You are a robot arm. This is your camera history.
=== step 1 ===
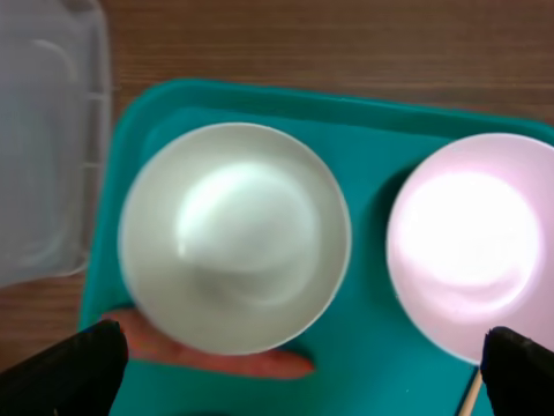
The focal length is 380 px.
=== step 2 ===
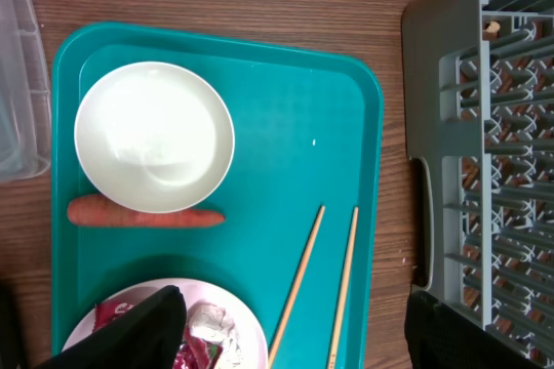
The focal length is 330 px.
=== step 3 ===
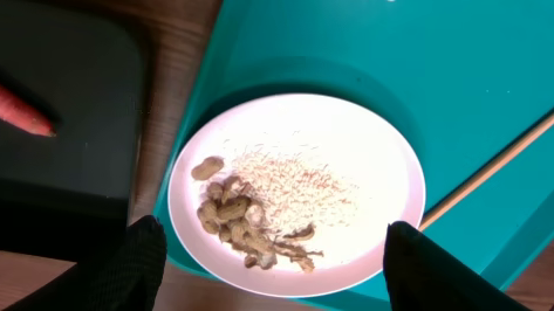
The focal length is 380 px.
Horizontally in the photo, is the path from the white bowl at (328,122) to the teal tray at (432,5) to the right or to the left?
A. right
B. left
A
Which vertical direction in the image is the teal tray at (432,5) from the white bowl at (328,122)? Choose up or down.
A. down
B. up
B
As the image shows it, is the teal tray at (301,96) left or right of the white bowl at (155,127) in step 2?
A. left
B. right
B
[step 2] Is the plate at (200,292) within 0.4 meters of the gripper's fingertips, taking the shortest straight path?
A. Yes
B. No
A
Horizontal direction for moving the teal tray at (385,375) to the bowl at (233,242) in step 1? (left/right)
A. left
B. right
A
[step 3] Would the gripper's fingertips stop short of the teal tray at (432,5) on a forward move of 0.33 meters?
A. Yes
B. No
B
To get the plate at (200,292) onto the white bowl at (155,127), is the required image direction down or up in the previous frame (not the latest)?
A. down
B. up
B
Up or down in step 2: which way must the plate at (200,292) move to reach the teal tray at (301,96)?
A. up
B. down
A
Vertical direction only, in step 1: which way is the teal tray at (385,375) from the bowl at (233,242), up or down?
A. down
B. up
A
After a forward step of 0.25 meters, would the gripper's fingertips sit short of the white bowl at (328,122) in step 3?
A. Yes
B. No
B
